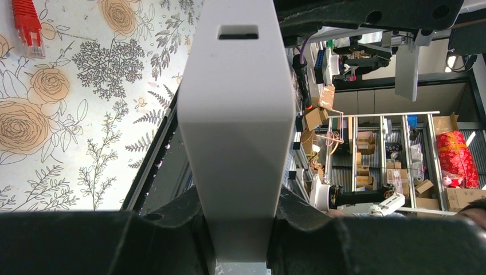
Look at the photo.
Is the red plug found on the right side of the jaws from the camera's view? Yes or no? Answer: no
gripper pushed 6 cm where it points... still short of the red plug? Yes or no? Answer: yes
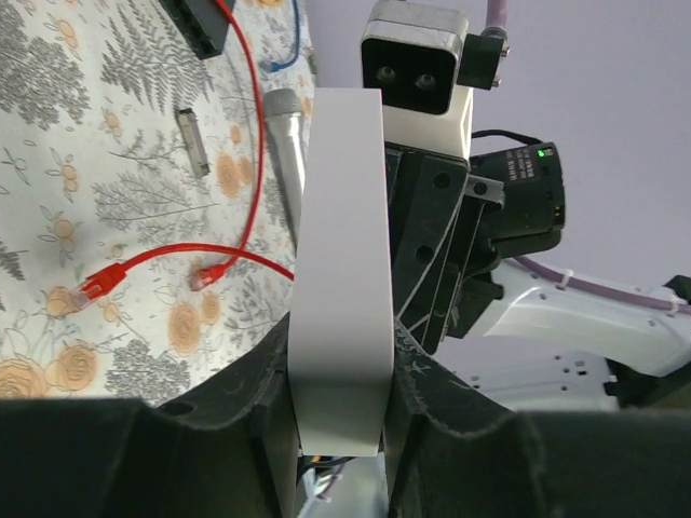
Is the flowery cloth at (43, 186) found on the right side of the jaws from the camera's view? Yes or no? Answer: no
gripper pushed 5.2 cm where it points... still short of the flowery cloth? Yes or no? Answer: yes
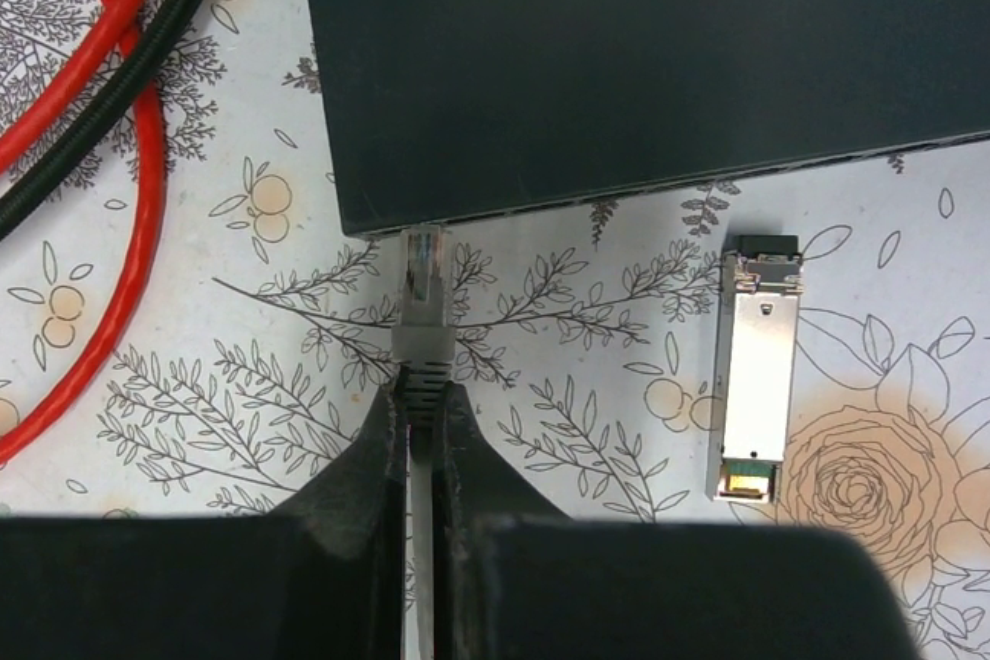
Is the silver transceiver module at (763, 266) found on the right side of the jaws from the camera's view? Yes or no? Answer: yes
gripper pushed 3 cm where it points... still short of the silver transceiver module? Yes or no? Answer: no
